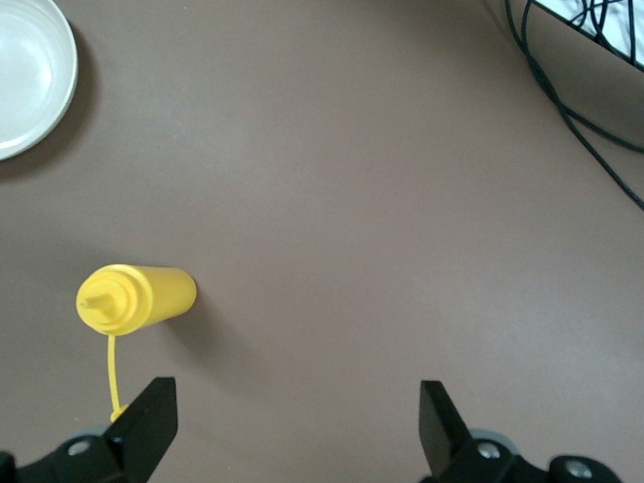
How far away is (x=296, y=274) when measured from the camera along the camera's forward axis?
0.419m

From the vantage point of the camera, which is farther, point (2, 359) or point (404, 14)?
point (404, 14)

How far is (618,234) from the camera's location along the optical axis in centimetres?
43.7

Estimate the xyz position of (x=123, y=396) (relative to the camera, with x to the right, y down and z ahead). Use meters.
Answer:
(-0.191, 0.150, 0.402)

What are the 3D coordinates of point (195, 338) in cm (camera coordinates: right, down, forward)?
(-12.3, 9.5, 40.9)

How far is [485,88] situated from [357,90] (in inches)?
5.55

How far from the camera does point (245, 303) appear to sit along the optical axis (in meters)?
0.414

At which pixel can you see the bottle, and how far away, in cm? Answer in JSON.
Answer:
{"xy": [138, 297], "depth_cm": 27.3}

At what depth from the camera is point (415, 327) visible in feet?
1.372

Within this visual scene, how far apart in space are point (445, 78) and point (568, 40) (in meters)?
0.150

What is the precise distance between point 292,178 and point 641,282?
1.268 feet

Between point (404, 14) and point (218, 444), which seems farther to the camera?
point (404, 14)

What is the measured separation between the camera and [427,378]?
1.358 ft

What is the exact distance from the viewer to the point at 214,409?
1.319ft

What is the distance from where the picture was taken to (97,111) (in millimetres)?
428

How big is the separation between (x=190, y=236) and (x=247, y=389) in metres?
0.160

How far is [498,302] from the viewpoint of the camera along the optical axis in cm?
42.5
